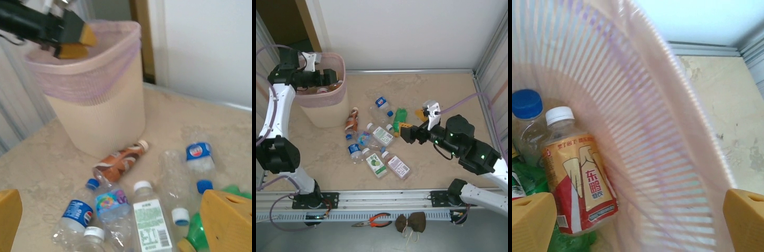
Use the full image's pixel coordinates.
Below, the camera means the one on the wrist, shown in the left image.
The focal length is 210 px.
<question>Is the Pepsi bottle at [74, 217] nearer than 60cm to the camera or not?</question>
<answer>Yes</answer>
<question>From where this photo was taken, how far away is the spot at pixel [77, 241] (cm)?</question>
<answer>~39.7cm</answer>
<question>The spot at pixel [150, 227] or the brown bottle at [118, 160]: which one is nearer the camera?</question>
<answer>The spot at pixel [150, 227]</answer>
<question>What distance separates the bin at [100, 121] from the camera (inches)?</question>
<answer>~18.8in</answer>
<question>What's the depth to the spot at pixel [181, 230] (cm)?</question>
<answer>~39.3cm</answer>
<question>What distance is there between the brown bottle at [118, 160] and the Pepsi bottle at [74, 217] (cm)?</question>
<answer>~16.3cm</answer>
